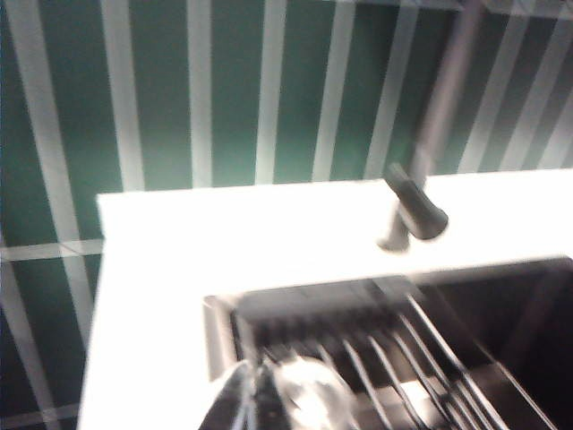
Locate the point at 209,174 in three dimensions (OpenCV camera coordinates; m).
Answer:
(-0.102, -0.051, 0.494)

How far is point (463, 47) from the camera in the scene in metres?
0.418

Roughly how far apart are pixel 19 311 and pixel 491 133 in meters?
0.670

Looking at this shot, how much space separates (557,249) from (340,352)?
341 mm

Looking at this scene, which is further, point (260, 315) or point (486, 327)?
point (486, 327)

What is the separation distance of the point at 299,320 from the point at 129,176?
0.250 meters

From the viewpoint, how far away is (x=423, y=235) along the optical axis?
443mm

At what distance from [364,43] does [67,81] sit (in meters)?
0.320

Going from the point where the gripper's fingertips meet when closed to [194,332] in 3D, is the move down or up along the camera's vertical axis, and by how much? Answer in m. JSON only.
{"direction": "down", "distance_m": 0.069}

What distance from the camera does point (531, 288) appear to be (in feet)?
1.807

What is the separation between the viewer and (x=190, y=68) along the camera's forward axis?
1.423 ft

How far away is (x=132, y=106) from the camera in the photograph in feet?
1.423

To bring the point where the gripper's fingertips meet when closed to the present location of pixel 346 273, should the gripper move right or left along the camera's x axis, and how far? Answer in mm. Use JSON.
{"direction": "right", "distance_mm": 69}

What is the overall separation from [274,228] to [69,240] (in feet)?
0.805

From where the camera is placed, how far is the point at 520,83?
1.825 feet

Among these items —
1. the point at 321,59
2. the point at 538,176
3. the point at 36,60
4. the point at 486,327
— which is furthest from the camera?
the point at 538,176

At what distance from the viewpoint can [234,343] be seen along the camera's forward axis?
0.381 meters

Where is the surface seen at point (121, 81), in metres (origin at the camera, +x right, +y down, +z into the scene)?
(-0.178, -0.138, 0.422)

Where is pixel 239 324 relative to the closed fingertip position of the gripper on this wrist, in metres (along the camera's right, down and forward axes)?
(-0.044, 0.067, 0.298)

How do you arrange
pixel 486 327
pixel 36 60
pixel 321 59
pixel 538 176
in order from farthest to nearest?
pixel 538 176
pixel 486 327
pixel 321 59
pixel 36 60

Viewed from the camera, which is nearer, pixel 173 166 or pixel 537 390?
pixel 173 166

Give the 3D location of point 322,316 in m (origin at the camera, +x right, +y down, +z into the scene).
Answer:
(0.031, 0.108, 0.436)

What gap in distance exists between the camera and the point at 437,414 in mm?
407

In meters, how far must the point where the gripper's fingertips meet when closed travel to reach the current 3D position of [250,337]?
0.334

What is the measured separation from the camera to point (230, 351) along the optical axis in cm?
36.5

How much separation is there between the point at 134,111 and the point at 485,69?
43.6cm
